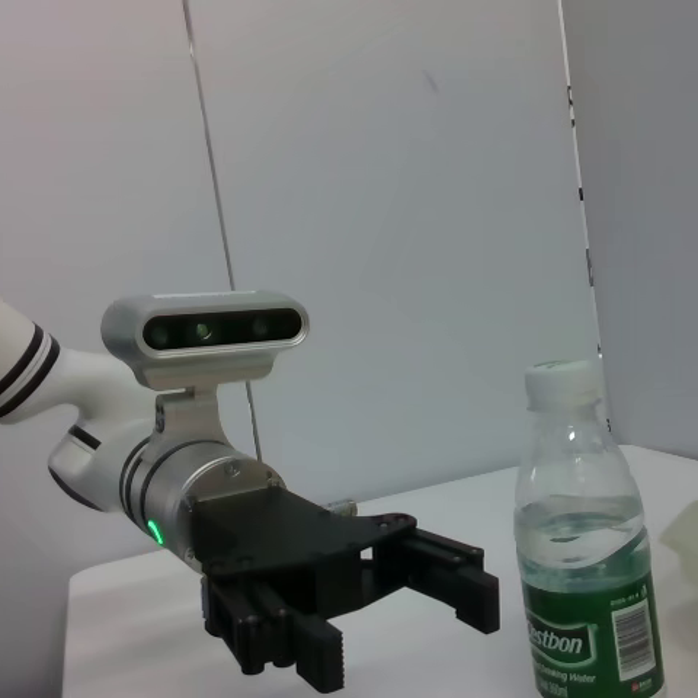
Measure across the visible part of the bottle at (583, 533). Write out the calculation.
Physical span ~ 5.8 cm
Edge pixels: (515, 541), (645, 526)
Span in the image = sqrt((645 - 515)**2 + (541 - 526)**2) = 131 px
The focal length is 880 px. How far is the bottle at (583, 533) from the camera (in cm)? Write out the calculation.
Distance = focal length * physical span / span in the image = 880 * 5.8 / 131 = 39.0 cm
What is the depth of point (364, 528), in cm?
36.3
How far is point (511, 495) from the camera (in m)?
0.86
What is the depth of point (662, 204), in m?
0.89
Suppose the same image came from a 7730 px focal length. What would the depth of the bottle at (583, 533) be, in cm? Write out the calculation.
Distance = focal length * physical span / span in the image = 7730 * 5.8 / 131 = 342.2 cm
